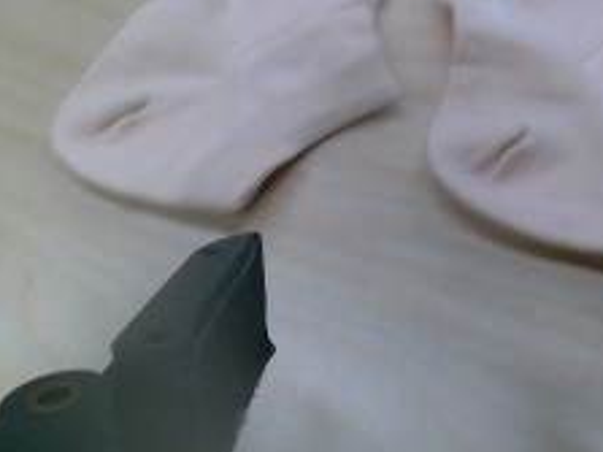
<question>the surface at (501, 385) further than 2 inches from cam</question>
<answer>yes</answer>
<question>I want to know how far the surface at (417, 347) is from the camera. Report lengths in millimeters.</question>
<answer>134 millimeters</answer>
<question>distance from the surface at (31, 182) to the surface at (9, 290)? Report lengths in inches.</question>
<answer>1.4 inches</answer>
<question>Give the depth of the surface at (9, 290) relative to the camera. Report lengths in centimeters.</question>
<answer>15.9 centimeters</answer>
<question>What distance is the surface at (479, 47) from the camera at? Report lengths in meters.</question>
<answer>0.185 meters</answer>
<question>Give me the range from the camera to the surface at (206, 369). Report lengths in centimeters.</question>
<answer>7.3 centimeters</answer>
